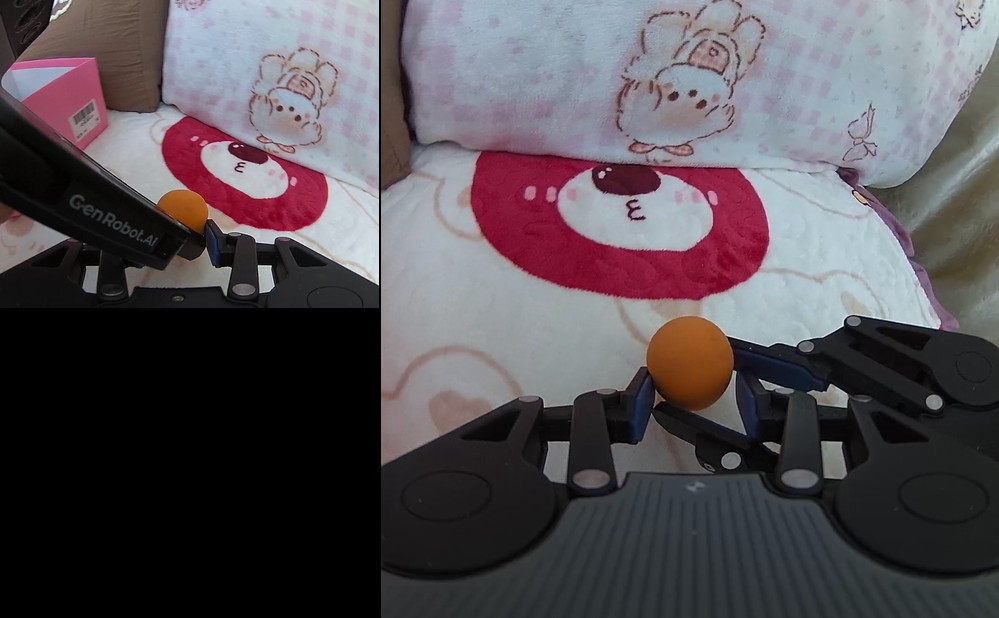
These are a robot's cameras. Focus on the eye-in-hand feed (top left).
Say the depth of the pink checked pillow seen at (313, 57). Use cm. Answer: 20.7 centimeters
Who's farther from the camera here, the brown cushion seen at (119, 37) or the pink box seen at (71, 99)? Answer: the brown cushion
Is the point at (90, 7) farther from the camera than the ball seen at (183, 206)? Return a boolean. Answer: true
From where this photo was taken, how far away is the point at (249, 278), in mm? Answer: 59 millimeters
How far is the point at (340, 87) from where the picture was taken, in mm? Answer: 204 millimeters
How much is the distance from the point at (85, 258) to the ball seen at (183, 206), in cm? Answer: 7.3 centimeters
